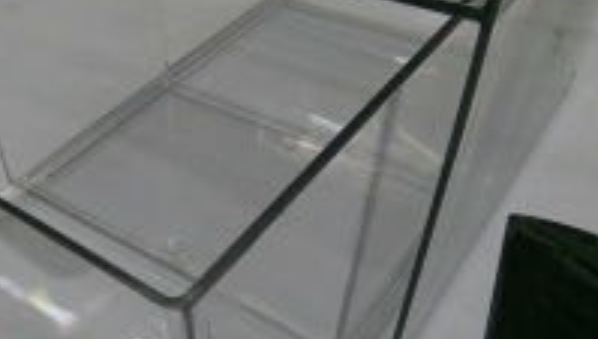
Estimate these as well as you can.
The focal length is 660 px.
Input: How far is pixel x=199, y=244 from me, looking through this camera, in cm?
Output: Roughly 22 cm from the viewpoint.
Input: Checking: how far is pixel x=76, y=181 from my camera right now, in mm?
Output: It's roughly 241 mm from the lens.
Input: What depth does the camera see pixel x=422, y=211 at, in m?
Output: I'd estimate 0.14 m.
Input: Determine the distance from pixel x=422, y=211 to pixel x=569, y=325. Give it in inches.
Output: approx 2 in
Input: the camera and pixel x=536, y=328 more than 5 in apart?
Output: No
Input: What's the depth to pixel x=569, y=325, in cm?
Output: Approximately 9 cm.
